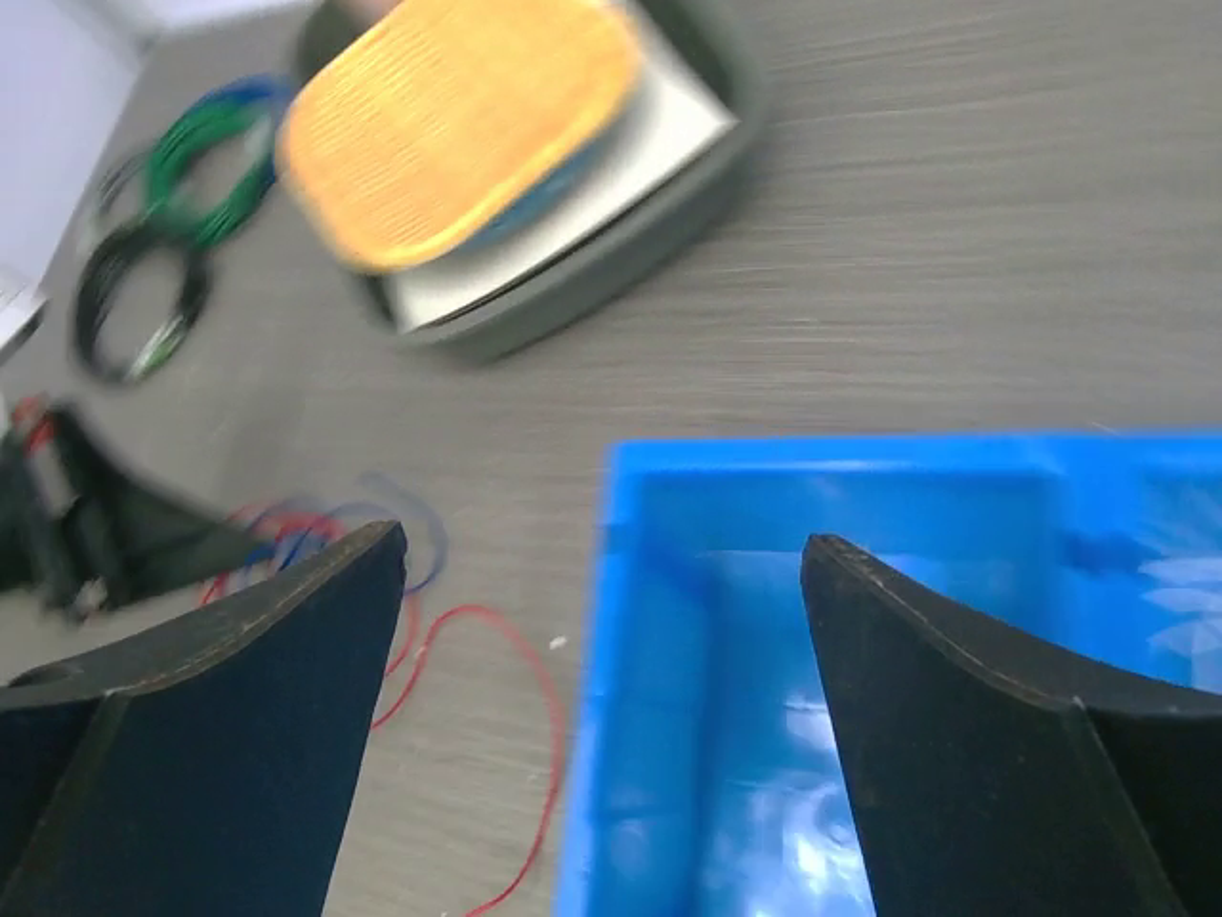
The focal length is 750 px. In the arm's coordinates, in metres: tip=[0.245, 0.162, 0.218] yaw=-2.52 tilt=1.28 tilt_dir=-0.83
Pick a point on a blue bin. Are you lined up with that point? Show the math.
Blue bin: pixel (707, 784)
Going straight down, the gripper lands at: (778, 665)
Offset right in the image: about -0.034 m
Offset up in the image: about -0.049 m
Image right, in the arm's axes = (cos(yaw), sin(yaw)) = (cos(-2.52), sin(-2.52)) = (-0.813, -0.582)
Image up, in the arm's axes = (-sin(yaw), cos(yaw)) = (0.582, -0.813)
Move = offset right * image right + offset up * image up = -0.034 * (-0.813, -0.582) + (-0.049) * (0.582, -0.813) = (-0.001, 0.060) m
Goal = tip + move = (0.245, 0.162) + (-0.001, 0.060) = (0.244, 0.222) m
Length of the move = sqrt((-0.001)^2 + 0.060^2) = 0.060 m
Lined up (within 0.02 m)? 0.060 >= 0.02, so no
